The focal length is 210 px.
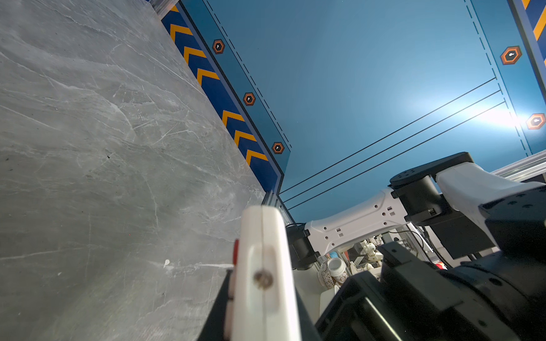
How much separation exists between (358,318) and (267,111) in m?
0.679

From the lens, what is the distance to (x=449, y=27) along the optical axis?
1.961 ft

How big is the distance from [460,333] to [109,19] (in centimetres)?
66.9

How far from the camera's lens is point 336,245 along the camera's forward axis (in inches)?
17.99

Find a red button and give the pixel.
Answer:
(236, 249)

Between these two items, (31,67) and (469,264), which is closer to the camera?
(469,264)

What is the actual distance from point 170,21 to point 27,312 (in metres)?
0.813

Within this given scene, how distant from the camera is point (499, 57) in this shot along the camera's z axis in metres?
0.605

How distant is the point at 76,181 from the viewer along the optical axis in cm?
24.7

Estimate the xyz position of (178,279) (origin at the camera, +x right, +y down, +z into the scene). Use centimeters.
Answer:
(-14.6, 15.6, 31.8)

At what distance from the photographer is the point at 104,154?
0.958 feet

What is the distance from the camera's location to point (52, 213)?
0.702ft

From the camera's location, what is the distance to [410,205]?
16.40 inches

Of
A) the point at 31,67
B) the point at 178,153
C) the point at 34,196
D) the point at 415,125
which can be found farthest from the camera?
the point at 415,125

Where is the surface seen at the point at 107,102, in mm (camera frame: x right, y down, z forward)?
(-282, -108, 332)

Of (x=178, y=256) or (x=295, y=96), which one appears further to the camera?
(x=295, y=96)

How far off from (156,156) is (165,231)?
13.5 cm

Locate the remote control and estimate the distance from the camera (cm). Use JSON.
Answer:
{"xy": [264, 269], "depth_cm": 5.6}

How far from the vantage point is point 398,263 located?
135 mm
